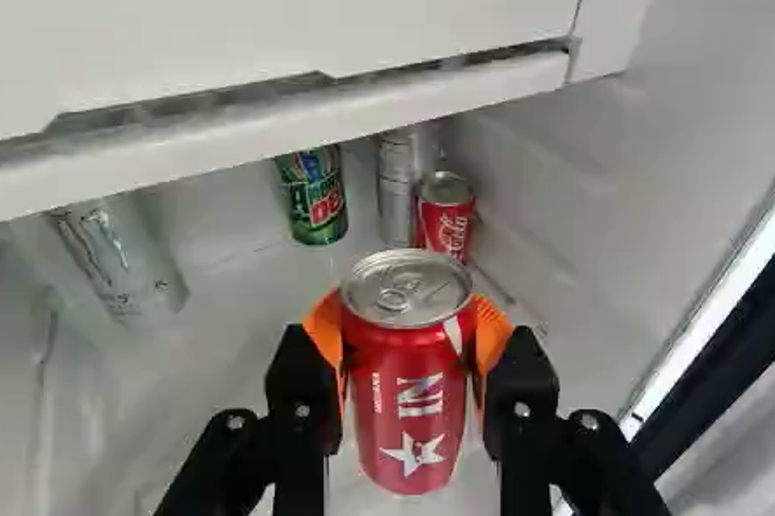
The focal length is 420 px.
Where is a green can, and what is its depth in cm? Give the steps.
Location: (310, 195)
Edges: (290, 202), (343, 191)
Span in pixels = sqrt((343 - 290)^2 + (202 - 191)^2) = 54 px
Physical span ≈ 5.4 cm
Distance = focal length * physical span / span in pixels = 420 * 5.4 / 54 = 42.0 cm
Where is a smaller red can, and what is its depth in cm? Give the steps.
Location: (446, 219)
Edges: (416, 209), (473, 219)
Span in pixels = sqrt((473 - 416)^2 + (219 - 209)^2) = 58 px
Physical span ≈ 5.3 cm
Distance = focal length * physical span / span in pixels = 420 * 5.3 / 58 = 38.4 cm
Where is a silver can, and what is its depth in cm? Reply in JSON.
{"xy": [116, 256], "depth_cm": 32.4}
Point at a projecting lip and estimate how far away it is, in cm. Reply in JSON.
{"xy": [272, 140], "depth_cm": 15.3}
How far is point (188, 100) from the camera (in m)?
0.135
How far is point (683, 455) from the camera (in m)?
0.282
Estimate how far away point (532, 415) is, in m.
0.127
